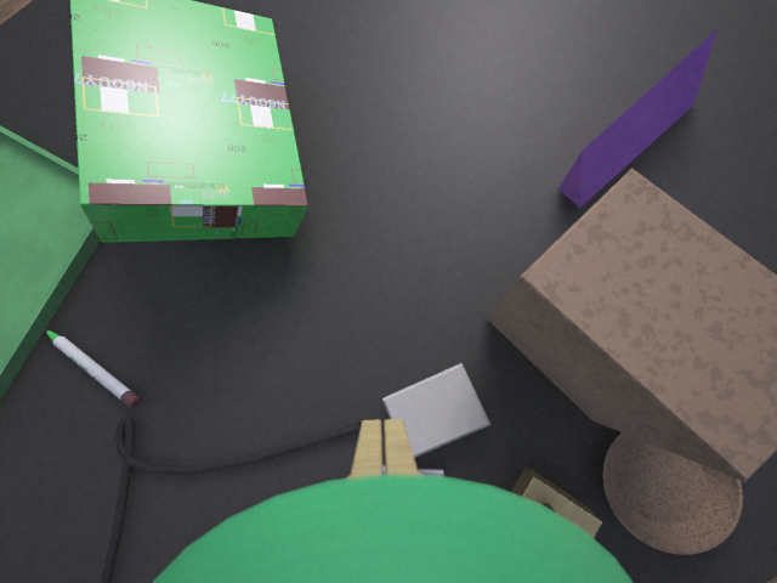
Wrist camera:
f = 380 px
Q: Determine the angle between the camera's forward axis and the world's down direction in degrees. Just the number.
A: 14
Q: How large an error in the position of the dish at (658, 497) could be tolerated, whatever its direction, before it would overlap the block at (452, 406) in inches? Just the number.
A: 2.5
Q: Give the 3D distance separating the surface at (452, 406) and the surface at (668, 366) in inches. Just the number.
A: 4.9
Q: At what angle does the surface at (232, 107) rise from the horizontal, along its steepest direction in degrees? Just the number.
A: 35
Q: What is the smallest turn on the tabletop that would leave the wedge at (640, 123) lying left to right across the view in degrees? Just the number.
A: 41
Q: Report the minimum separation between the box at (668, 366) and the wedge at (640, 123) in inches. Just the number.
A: 1.7
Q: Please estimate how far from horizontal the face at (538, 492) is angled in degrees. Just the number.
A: 0
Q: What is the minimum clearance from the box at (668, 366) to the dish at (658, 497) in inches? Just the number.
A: 0.4
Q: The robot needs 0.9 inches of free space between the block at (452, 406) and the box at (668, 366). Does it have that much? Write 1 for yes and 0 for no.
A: 1
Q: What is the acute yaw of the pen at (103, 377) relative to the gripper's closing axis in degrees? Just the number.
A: 34
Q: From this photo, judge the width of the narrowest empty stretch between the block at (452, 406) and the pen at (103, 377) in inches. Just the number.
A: 7.2
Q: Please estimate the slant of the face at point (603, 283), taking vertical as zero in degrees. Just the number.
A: 90
